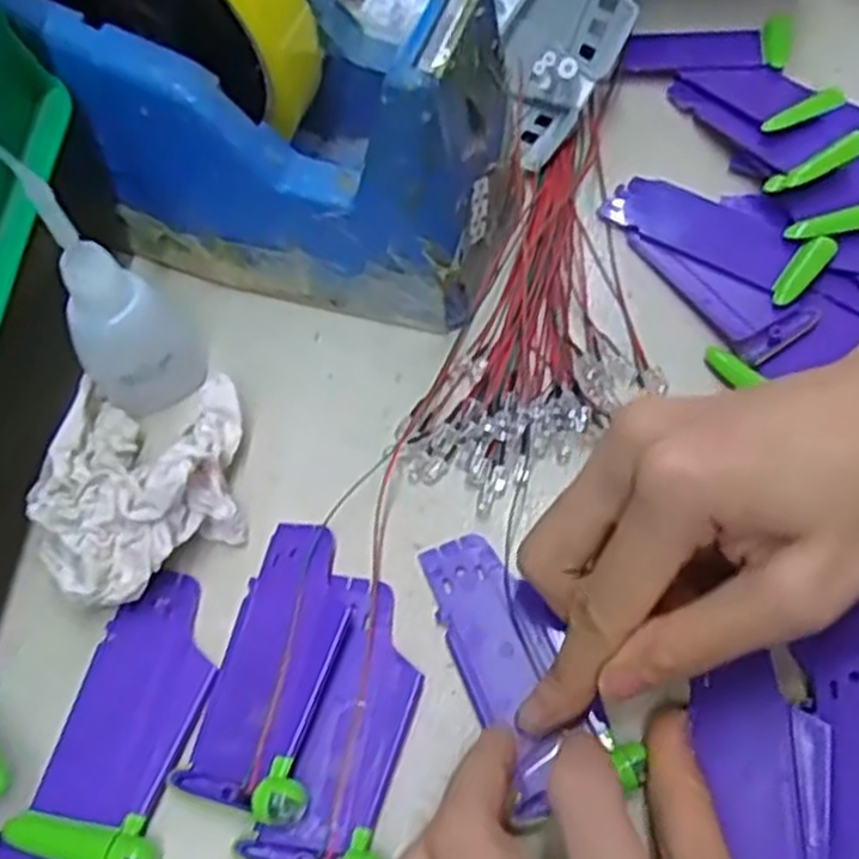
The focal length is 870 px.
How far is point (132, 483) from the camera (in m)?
0.257
